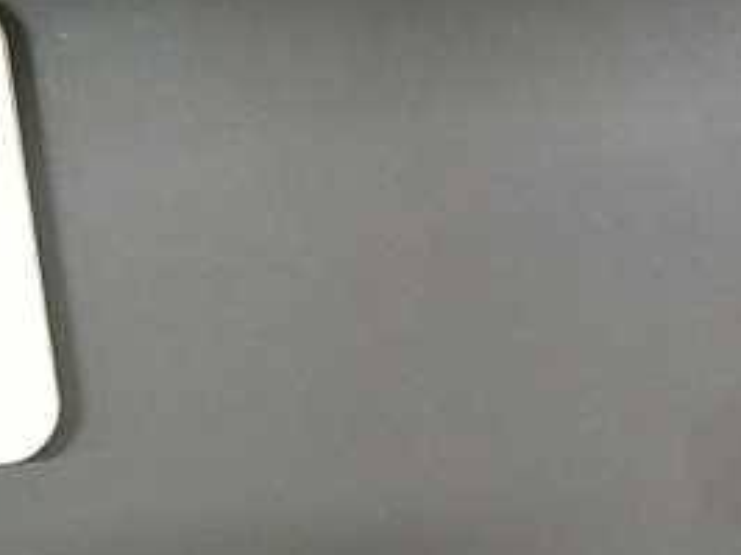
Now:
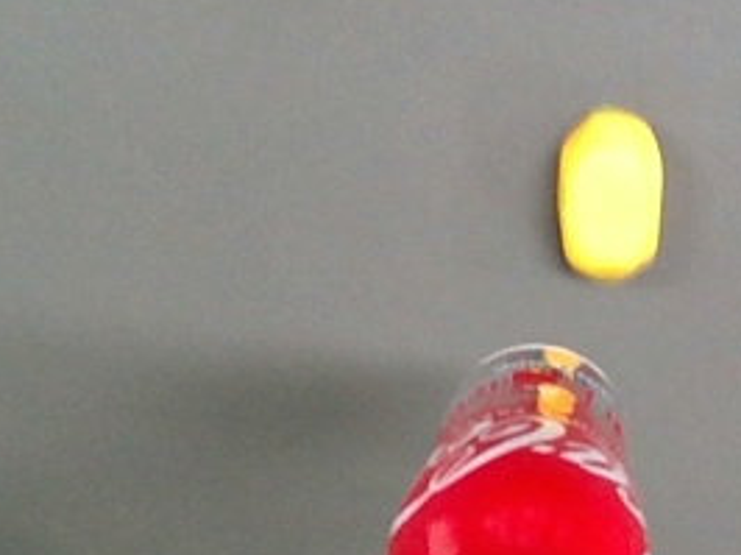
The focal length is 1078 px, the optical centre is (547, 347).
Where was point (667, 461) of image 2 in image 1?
out of view
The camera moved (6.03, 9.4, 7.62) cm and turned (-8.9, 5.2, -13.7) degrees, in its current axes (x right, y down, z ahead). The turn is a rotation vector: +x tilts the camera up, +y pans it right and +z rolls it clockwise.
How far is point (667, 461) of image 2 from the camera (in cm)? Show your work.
In image 1: out of view, so can't triangulate
Estimated depth: about 58.7 cm
